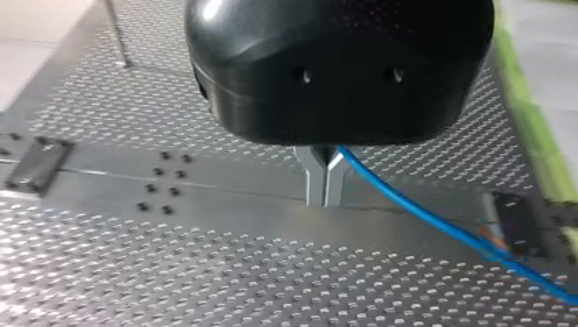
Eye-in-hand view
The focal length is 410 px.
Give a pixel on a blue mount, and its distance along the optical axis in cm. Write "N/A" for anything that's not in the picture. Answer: N/A
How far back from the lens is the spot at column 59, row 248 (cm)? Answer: 47.3cm.
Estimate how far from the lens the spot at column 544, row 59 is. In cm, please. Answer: 81.2cm.
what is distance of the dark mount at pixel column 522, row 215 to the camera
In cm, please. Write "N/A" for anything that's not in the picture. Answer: 54.5cm.
